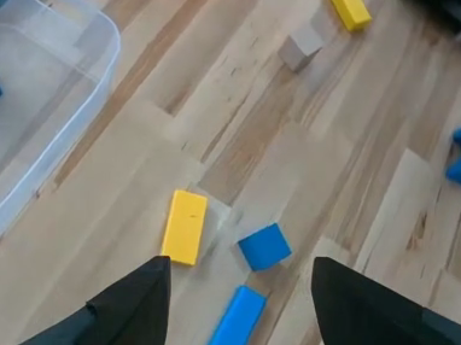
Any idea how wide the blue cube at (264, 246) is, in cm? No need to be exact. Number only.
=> 4
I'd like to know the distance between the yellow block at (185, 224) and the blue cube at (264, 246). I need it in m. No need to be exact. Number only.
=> 0.07
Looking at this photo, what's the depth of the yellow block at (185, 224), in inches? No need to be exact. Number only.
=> 13
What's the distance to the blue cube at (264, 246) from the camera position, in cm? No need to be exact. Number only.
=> 33
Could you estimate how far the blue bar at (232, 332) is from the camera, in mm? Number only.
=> 320
